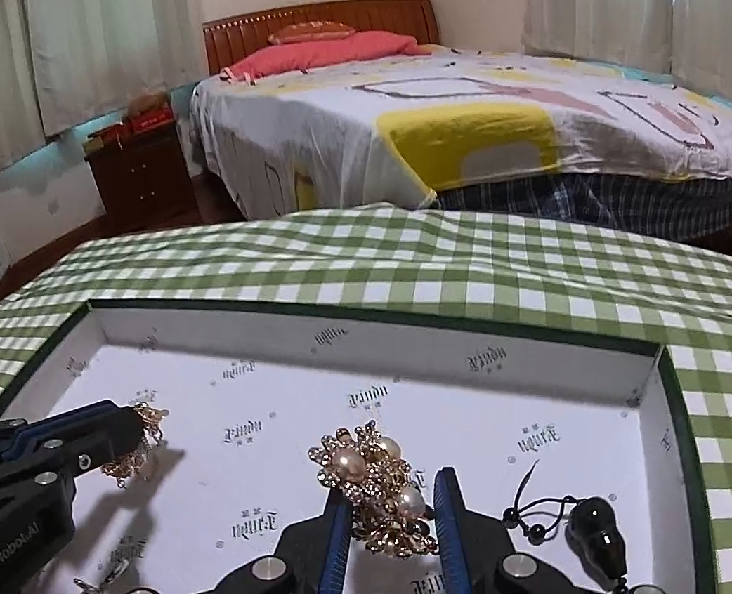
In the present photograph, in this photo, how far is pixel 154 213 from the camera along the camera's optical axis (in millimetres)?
1917

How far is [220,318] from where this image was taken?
21.7cm

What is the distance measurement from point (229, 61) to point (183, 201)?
2.636ft

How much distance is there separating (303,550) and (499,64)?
134.1cm

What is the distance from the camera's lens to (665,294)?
269 mm

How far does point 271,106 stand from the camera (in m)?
0.69

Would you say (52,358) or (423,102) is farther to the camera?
(423,102)

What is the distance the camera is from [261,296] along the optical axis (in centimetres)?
26.8

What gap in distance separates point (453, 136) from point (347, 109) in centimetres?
12.7

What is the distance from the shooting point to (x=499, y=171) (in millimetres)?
445

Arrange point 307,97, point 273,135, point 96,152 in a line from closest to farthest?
point 307,97 < point 273,135 < point 96,152

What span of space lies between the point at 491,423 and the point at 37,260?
8.549 feet

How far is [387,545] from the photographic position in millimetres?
103

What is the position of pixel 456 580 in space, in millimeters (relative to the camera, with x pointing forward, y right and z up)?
(65, 17, -51)

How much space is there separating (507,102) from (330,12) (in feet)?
7.21

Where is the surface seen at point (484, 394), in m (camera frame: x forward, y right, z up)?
(0.183, 0.053, -0.043)

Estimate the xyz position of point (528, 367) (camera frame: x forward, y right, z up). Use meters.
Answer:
(0.175, 0.070, -0.029)

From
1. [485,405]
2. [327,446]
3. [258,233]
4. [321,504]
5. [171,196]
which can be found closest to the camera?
[327,446]

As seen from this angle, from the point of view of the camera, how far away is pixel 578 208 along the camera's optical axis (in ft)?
1.60

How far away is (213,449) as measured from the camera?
0.575 ft

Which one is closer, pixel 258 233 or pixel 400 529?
pixel 400 529

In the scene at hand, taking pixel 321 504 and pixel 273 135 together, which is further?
pixel 273 135

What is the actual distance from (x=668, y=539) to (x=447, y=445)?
0.10 metres
